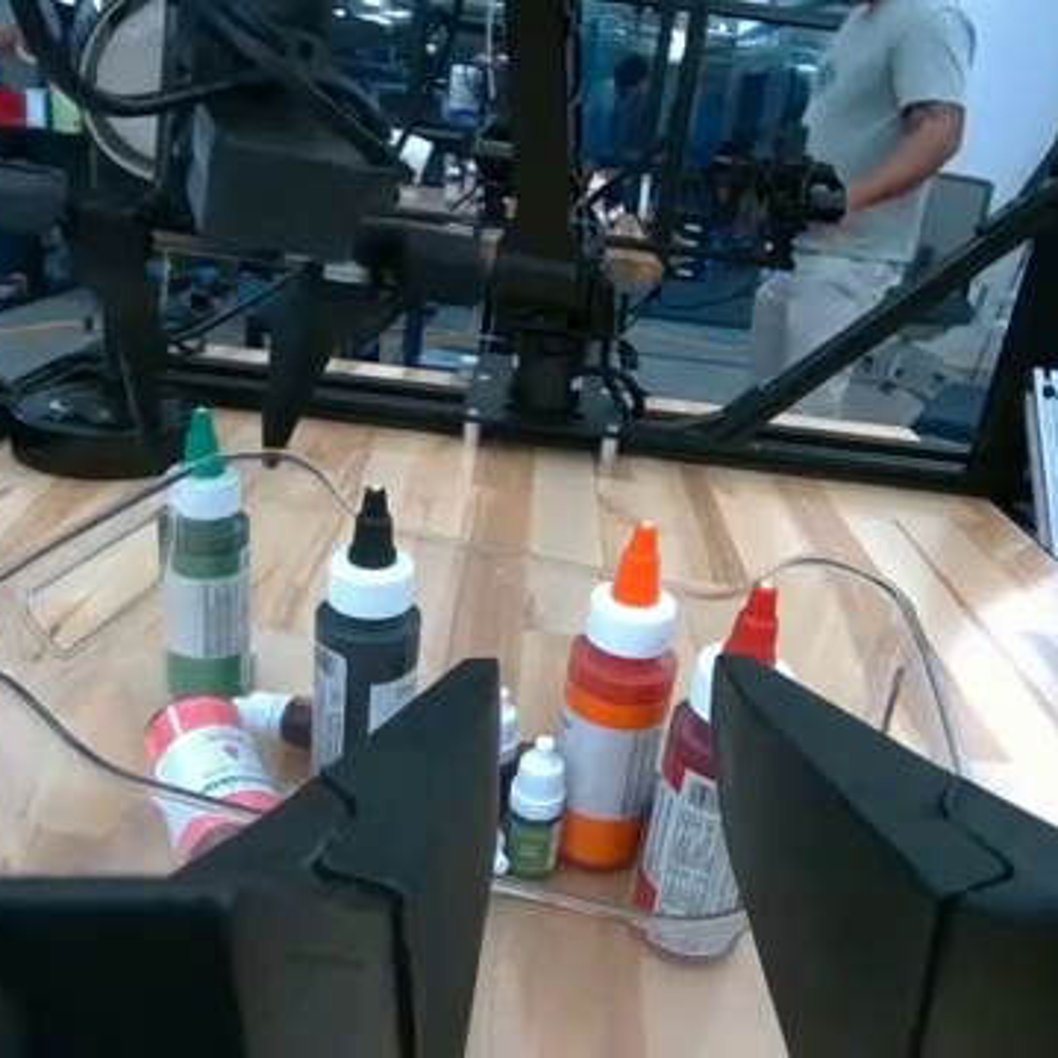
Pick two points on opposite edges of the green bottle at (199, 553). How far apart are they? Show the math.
True size ≈ 3.3 cm
Opposite edges: (162, 554), (247, 552)
Size in the image = √((247 − 162)² + (554 − 552)²) = 85 px
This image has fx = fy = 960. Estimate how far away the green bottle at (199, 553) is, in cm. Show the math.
Depth = focal length × true size / size in the image = 960 × 3.3 / 85 = 37.3 cm
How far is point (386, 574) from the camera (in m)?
0.301
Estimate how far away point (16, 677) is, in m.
0.397
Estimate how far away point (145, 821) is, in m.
0.330
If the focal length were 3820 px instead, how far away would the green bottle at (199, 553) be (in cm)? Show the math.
Depth = focal length × true size / size in the image = 3820 × 3.3 / 85 = 148.3 cm
